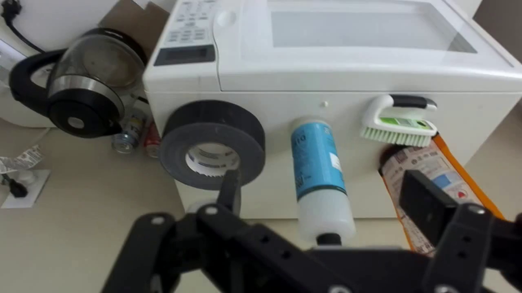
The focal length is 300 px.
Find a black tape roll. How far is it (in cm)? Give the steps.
Pixel: (209, 123)
Opposite edges: (160, 145), (264, 145)
Size in pixels = 264 − 160 = 104 px
Real size ≈ 14.1 cm
Distance = focal length × real size / size in pixels = 300 × 14.1 / 104 = 40.7 cm
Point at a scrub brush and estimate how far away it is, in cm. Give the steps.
Pixel: (396, 125)
Opposite edges: (397, 144), (403, 95)
Size in pixels = √((403 − 397)² + (144 − 95)²) = 49 px
Real size ≈ 7.0 cm
Distance = focal length × real size / size in pixels = 300 × 7.0 / 49 = 42.9 cm
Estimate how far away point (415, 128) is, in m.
0.413
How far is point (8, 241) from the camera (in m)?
0.642
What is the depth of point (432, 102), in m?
0.404
